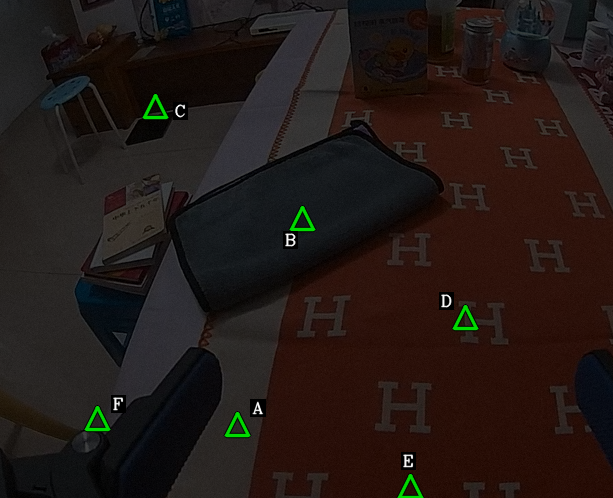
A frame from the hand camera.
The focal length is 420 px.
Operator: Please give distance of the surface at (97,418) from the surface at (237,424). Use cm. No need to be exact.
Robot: 115 cm.
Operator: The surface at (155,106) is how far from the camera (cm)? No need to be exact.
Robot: 241 cm.
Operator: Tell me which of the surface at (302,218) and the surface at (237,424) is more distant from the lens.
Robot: The surface at (302,218).
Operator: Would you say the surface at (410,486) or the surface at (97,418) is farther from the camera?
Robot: The surface at (97,418).
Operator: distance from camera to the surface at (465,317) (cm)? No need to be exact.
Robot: 37 cm.
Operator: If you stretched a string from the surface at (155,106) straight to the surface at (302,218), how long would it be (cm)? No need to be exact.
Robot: 230 cm.
